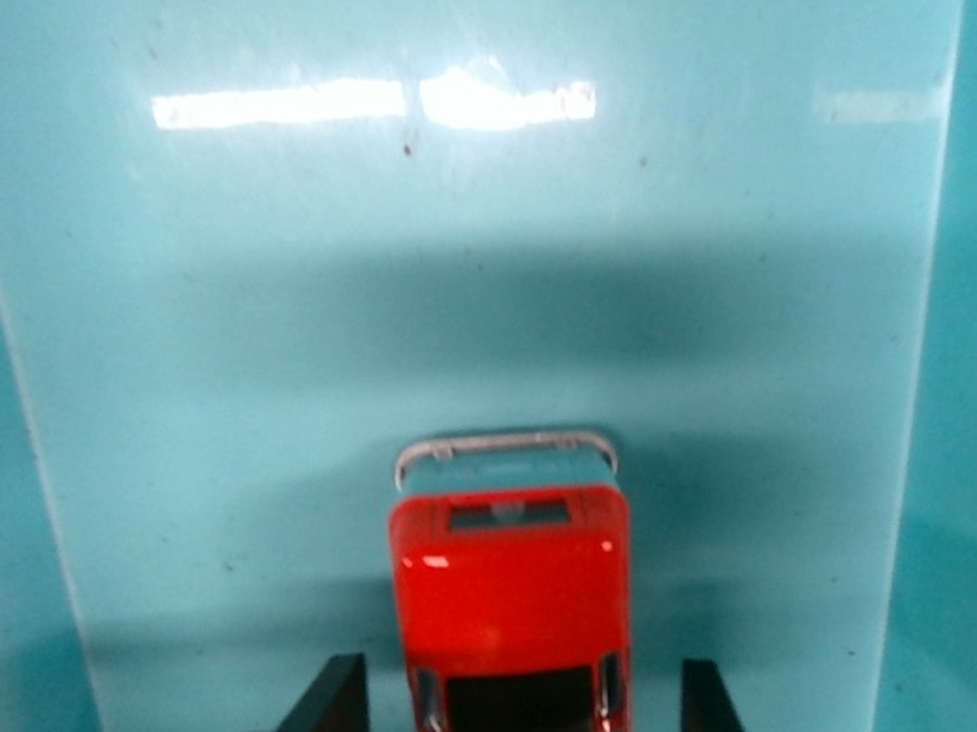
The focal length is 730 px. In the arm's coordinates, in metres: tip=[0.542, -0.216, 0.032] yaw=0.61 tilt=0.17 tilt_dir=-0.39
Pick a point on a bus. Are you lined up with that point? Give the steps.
Bus: pixel (514, 670)
Spot straight below the gripper: (529, 693)
Error right in the image ≈ -0.003 m
Error up in the image ≈ 0.018 m
Image right, in the arm's axes = (cos(yaw), sin(yaw)) = (cos(0.61), sin(0.61)) = (0.820, 0.573)
Image up, in the arm's axes = (-sin(yaw), cos(yaw)) = (-0.573, 0.820)
Move = error right * image right + error up * image up = -0.003 * (0.820, 0.573) + 0.018 * (-0.573, 0.820) = (-0.013, 0.013) m
New position = tip + move = (0.542, -0.216) + (-0.013, 0.013) = (0.529, -0.203) m
Distance to move = sqrt((-0.013)^2 + 0.013^2) = 0.018 m
Lined up (within 0.02 m)? 0.018 < 0.02, so yes
